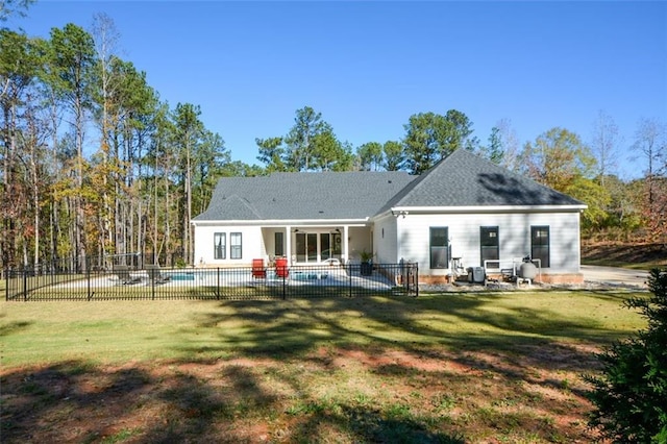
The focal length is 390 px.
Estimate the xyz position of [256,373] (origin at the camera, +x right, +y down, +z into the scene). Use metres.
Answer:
(-1.09, 2.16, 5.55)

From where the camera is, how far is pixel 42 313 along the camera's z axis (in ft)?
38.9

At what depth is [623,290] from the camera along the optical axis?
15.0 meters

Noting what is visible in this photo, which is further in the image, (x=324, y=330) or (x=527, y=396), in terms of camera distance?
(x=324, y=330)

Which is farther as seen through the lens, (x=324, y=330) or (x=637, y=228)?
(x=637, y=228)

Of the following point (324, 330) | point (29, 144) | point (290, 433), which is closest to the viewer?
point (290, 433)

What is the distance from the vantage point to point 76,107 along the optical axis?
26578 millimetres

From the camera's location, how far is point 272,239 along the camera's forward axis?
90.3 ft

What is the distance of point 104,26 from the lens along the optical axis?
26016mm

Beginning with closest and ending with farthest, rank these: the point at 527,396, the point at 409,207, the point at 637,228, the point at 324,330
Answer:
the point at 527,396 < the point at 324,330 < the point at 409,207 < the point at 637,228

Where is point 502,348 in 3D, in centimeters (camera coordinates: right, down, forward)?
(292, 218, 673)

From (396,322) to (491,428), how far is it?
6.30 m

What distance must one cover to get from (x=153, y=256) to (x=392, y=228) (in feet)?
81.3

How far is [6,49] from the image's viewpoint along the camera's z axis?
72.3 ft

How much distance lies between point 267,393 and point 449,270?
1342 centimetres

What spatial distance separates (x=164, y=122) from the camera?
35656 millimetres

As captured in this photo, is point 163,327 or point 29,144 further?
point 29,144

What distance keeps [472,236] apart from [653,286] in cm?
1493

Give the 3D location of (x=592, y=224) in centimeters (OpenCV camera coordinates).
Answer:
(2563, 26, 3866)

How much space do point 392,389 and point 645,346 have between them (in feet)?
9.97

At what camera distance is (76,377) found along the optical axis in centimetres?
546

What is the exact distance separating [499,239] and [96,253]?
29952 millimetres

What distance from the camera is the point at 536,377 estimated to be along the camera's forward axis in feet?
17.5
